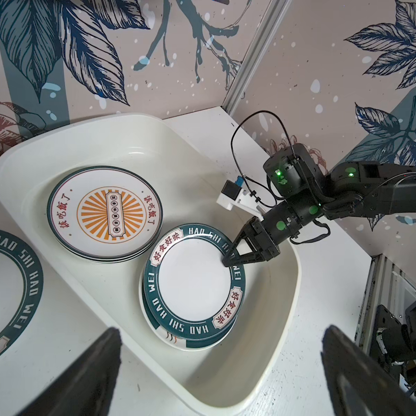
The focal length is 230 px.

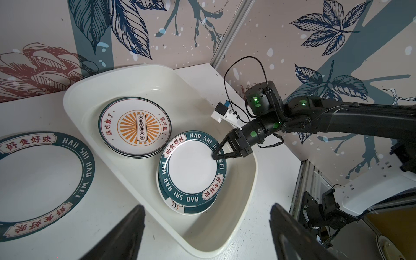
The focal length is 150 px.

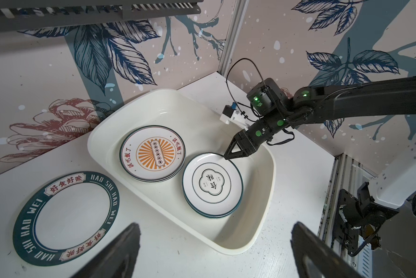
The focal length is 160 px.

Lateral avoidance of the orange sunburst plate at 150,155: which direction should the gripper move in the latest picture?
Right.
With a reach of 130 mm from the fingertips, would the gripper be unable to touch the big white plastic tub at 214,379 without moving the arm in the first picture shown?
Yes.
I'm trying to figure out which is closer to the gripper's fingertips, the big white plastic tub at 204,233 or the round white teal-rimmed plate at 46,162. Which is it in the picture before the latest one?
The big white plastic tub.
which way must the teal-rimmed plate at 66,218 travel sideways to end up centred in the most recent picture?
Right.
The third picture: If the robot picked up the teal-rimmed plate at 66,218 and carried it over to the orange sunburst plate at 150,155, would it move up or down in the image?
Up.
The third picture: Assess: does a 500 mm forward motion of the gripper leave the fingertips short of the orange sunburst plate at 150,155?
No.
